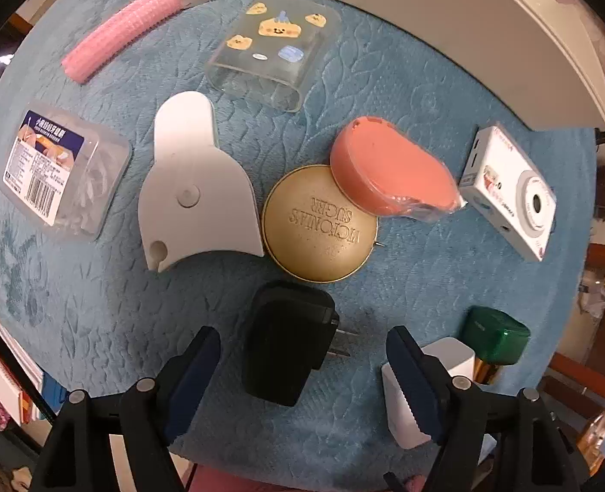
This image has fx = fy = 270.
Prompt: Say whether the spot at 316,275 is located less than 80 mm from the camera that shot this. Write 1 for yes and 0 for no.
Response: 0

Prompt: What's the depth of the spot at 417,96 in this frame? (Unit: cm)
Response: 12.3 cm

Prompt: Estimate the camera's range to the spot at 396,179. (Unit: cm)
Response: 9.8 cm

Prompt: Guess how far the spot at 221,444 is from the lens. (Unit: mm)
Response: 123 mm

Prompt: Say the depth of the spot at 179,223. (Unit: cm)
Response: 9.7 cm

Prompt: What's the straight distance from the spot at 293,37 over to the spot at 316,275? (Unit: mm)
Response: 126 mm

